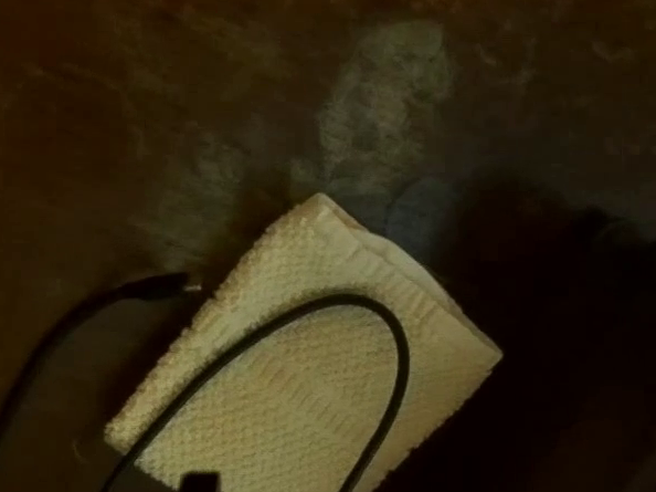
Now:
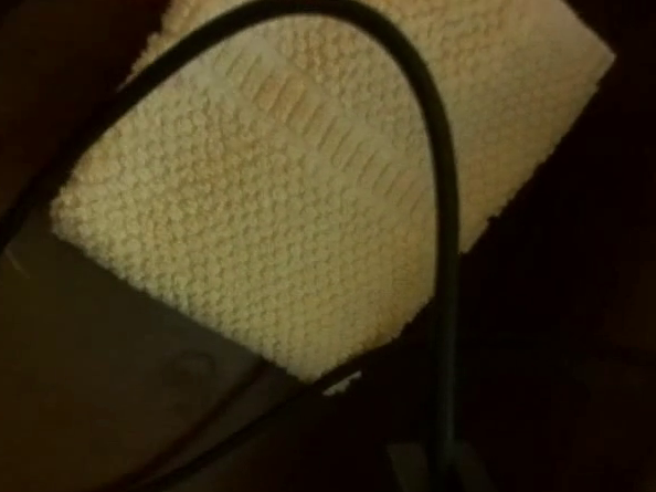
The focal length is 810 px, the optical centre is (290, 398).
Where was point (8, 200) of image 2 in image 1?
[78, 416]
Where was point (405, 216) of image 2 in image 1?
[348, 445]
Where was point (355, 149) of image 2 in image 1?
[314, 402]
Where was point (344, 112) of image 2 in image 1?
[308, 380]
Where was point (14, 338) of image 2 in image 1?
out of view
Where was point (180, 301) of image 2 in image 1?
out of view
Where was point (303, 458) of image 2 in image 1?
out of view
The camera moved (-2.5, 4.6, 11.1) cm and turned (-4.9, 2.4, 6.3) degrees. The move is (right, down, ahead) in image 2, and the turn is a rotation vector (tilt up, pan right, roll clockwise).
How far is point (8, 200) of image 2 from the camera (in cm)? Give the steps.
In image 1: (78, 416)
Lens distortion: small
Corrected for the turn = (78, 416) rotated by (4.9, -2.4, -6.3) degrees = (41, 372)
Shift in y = 372 - 200 = 172 px
Pixels from centre = 372 - 398 = -26 px
Depth = (focal length × move down - pixels from centre × move ahead) / shift = (810 × 4.6 - (-26) × 11.1) / 172 = (3726 - (-288.6)) / 172 = 4014.6 / 172 = 23.3 cm
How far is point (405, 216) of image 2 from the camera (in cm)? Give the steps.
In image 1: (348, 445)
Lens distortion: small
Corrected for the turn = (348, 445) rotated by (4.9, -2.4, -6.3) degrees = (315, 371)
Shift in y = 371 - 216 = 155 px
Pixels from centre = 371 - 398 = -27 px
Depth = (focal length × move down - pixels from centre × move ahead) / shift = (810 × 4.6 - (-27) × 11.1) / 155 = (3726 - (-299.7)) / 155 = 4025.7 / 155 = 26.0 cm
